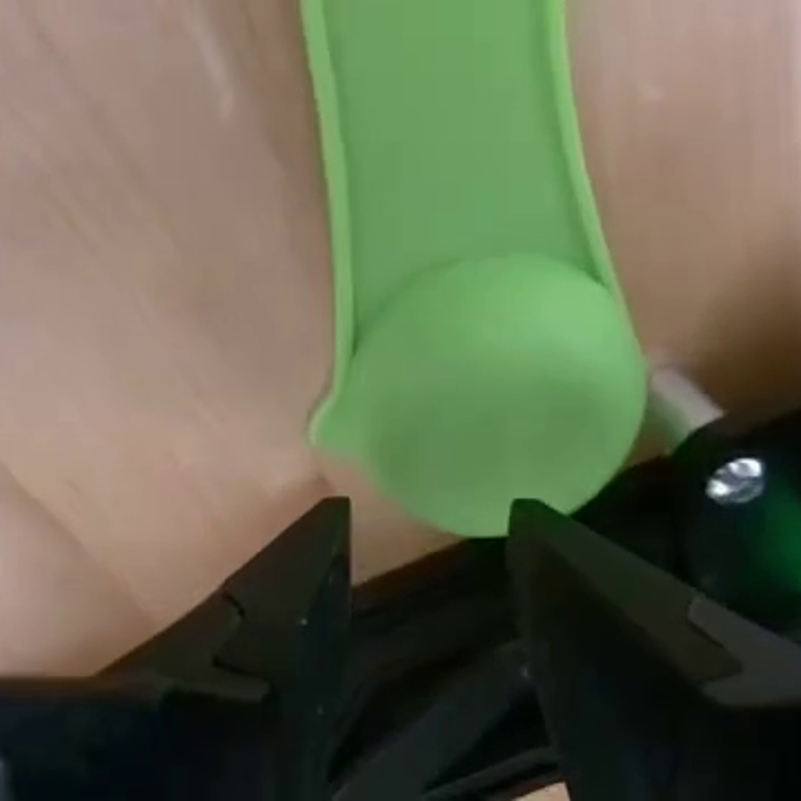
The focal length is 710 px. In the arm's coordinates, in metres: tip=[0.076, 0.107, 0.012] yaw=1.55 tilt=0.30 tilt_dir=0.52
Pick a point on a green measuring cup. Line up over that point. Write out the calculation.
Green measuring cup: at (483, 388)
Going straight down, the gripper lands at: (410, 442)
Gap right in the image ≈ 0.013 m
Gap up in the image ≈ 0.010 m
Image right, in the arm's axes = (cos(yaw), sin(yaw)) = (cos(1.55), sin(1.55)) = (0.021, 1.000)
Image up, in the arm's axes = (-sin(yaw), cos(yaw)) = (-1.000, 0.021)
Move = gap right · image right + gap up · image up = 0.013 · (0.021, 1.000) + 0.010 · (-1.000, 0.021) = (-0.010, 0.013) m
Goal = tip + move = (0.076, 0.107) + (-0.010, 0.013) = (0.066, 0.120) m
Length of the move = √((-0.010)² + 0.013²) = 0.016 m
Already lined up (within 0.02 m)? 0.016 < 0.02, so yes
